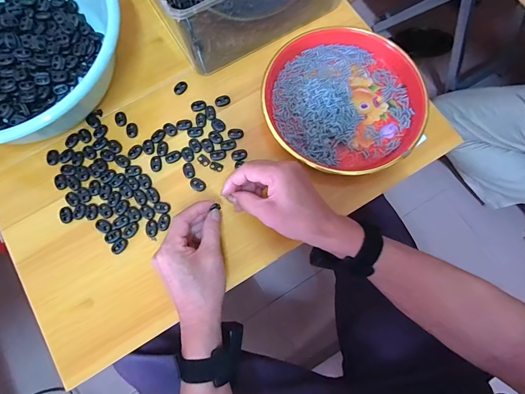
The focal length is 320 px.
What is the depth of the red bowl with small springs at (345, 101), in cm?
45.8
